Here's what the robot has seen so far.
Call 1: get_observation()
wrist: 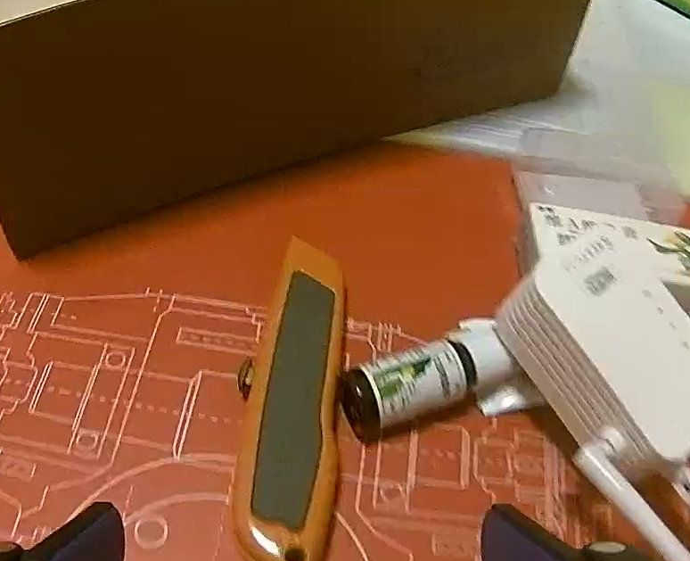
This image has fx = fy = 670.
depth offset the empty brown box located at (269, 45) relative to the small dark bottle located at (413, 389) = 4 cm
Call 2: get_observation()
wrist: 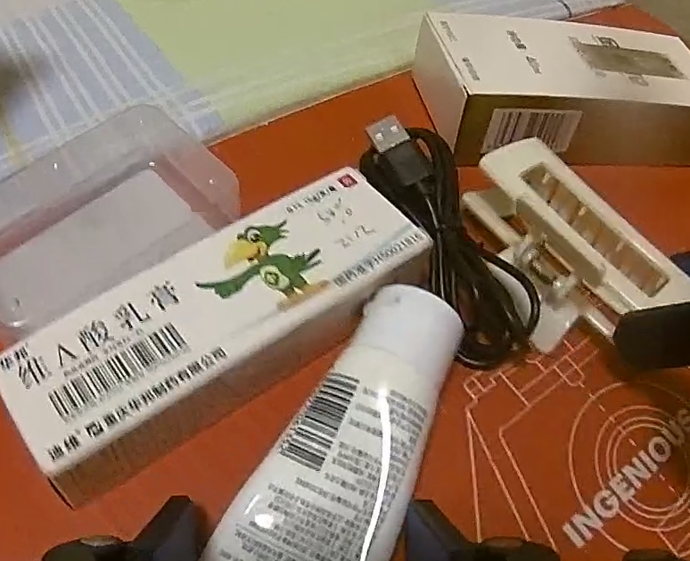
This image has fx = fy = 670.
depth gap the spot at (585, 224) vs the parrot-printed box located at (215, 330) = 5 cm
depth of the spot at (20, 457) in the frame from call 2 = 16 cm
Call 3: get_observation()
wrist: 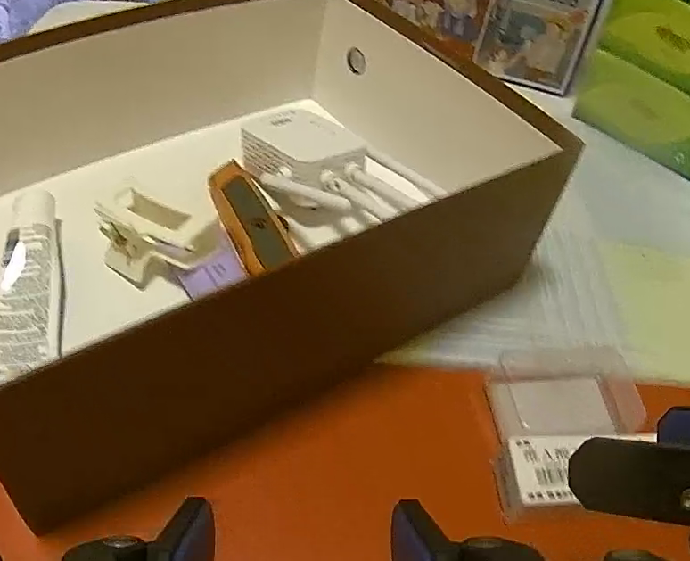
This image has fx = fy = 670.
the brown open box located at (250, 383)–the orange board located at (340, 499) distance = 7 cm
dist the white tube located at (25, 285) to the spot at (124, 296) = 6 cm
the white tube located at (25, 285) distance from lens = 35 cm
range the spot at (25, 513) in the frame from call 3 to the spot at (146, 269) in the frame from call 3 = 18 cm
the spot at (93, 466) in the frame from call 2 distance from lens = 15 cm
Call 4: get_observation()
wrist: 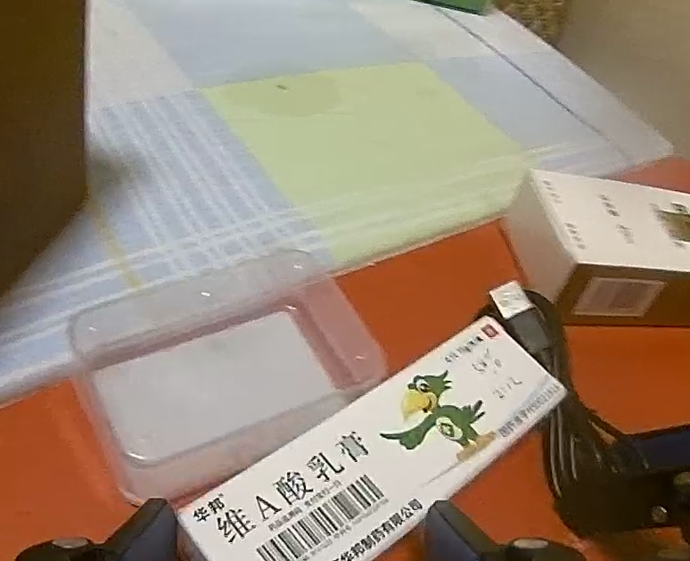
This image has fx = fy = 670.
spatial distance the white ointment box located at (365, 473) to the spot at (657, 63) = 88 cm
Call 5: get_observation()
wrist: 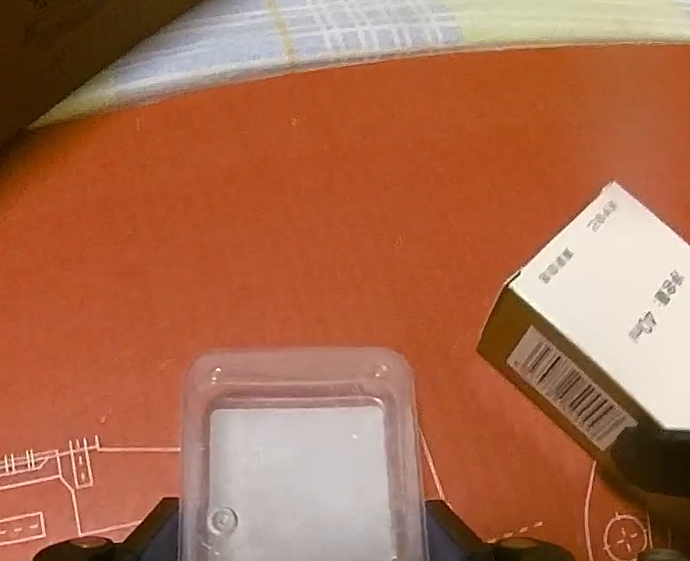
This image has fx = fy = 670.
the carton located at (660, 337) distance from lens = 16 cm
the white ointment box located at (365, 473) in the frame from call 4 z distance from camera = 17 cm
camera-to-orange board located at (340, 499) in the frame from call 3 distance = 31 cm
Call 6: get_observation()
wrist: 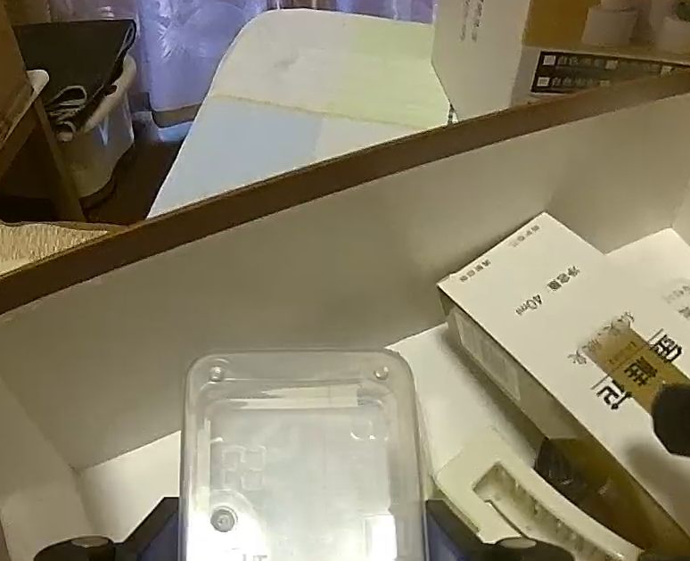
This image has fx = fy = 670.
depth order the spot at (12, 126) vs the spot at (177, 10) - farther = The spot at (177, 10)
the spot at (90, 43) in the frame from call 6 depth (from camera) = 129 cm
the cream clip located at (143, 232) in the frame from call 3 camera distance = 37 cm
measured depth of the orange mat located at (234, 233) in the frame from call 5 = 21 cm
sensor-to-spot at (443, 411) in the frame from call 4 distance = 19 cm
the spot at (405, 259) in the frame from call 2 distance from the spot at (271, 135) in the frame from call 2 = 9 cm
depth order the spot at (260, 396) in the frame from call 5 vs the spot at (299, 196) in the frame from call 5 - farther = The spot at (299, 196) in the frame from call 5
